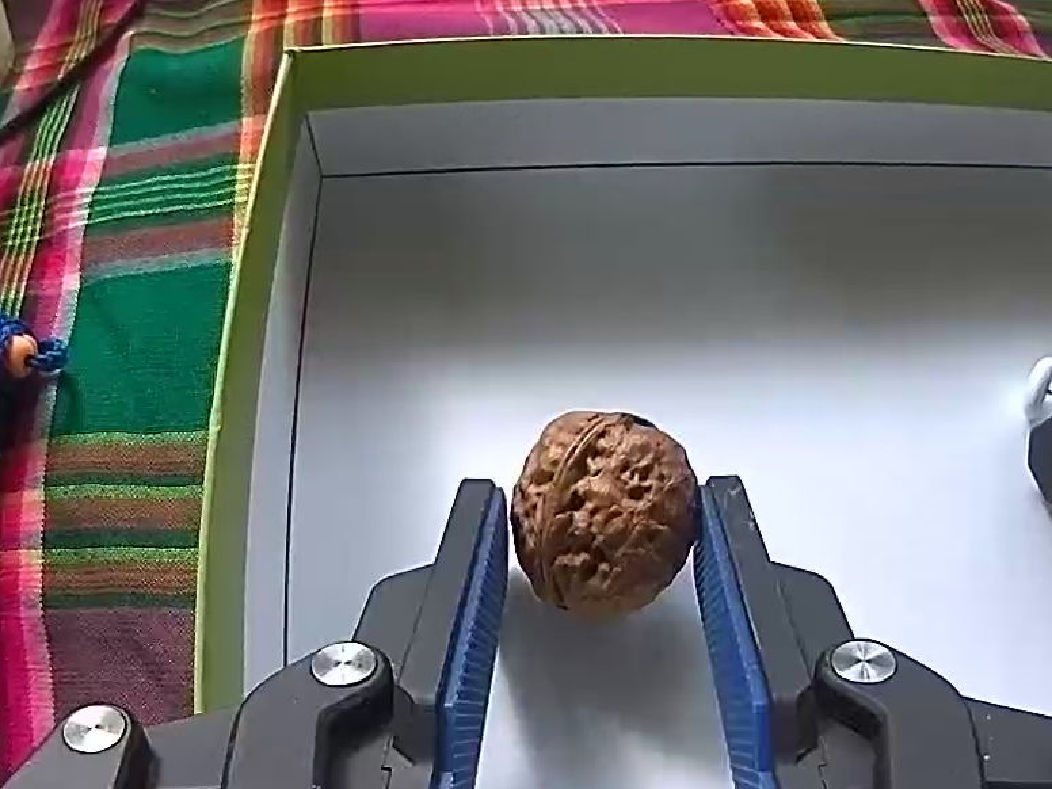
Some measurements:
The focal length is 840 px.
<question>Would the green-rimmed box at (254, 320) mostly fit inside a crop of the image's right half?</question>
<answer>No.</answer>
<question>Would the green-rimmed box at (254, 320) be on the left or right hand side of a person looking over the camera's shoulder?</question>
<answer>Left.</answer>
